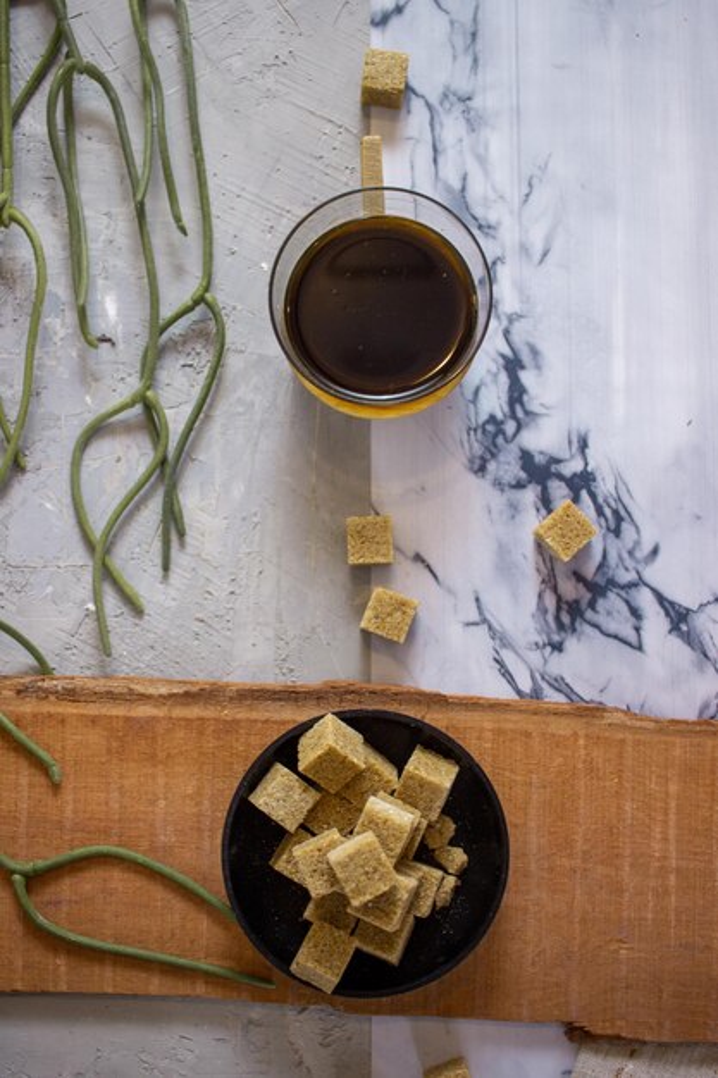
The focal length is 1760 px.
The estimate for the length of the pile of sugar cubes is 87 mm.
The pile of sugar cubes is approximately 60 mm in width.
A gripper closing on the black ceramic bowl needs an opening of about 96 mm.
For the glass cup, the width is 76 mm.
Width-wise, the brown sugar cube at (331, 753) comes in at 20 mm.
